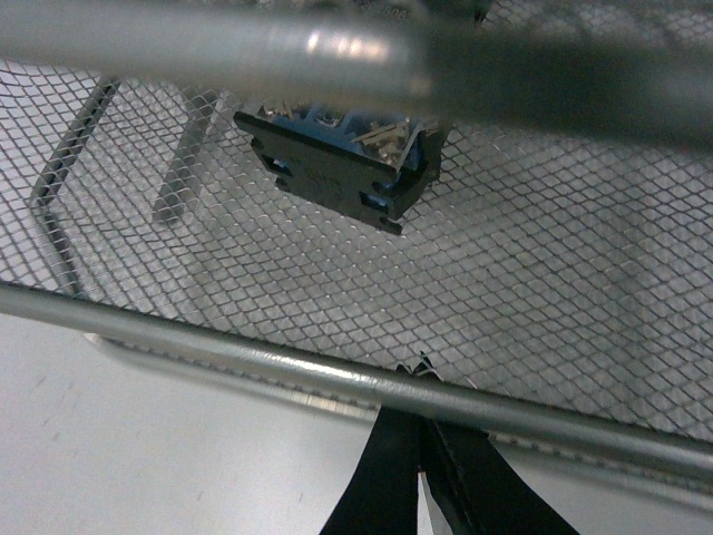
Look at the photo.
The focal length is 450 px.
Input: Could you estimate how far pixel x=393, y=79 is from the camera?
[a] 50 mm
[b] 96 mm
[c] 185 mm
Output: [b] 96 mm
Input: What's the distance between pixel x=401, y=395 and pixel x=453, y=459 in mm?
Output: 15 mm
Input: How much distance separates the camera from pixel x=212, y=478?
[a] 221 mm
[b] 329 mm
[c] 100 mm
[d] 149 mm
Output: [d] 149 mm
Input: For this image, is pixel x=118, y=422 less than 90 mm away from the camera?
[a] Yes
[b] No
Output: [b] No
